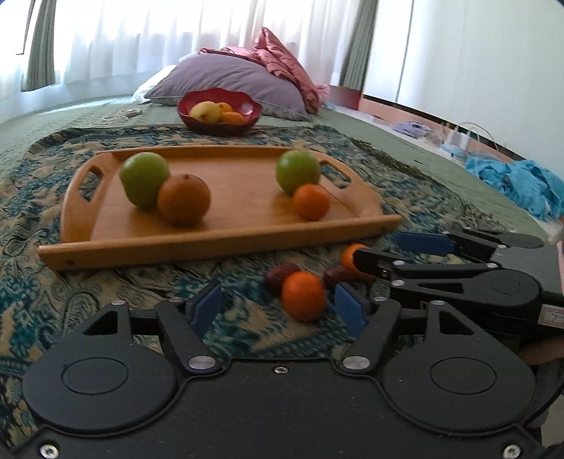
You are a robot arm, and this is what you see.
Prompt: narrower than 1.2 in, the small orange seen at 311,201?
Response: no

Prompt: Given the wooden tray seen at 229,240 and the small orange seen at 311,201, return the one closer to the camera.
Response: the wooden tray

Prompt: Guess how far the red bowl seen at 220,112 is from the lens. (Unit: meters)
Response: 0.58 m

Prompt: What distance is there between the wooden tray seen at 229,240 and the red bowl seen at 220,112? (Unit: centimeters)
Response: 47 cm

